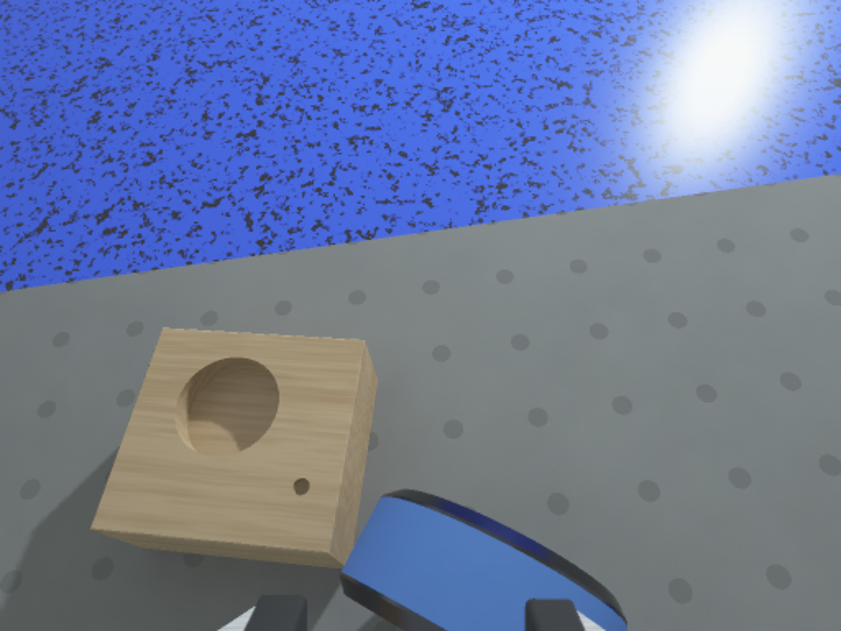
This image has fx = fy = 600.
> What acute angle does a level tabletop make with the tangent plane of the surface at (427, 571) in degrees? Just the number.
20
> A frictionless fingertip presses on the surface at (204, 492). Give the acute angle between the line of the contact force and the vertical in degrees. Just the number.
0
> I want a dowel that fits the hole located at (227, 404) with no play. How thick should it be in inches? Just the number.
1.6
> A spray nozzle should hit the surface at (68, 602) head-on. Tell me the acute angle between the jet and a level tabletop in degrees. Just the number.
90
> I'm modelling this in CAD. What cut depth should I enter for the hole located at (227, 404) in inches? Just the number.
0.5
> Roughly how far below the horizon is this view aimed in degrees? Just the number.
60
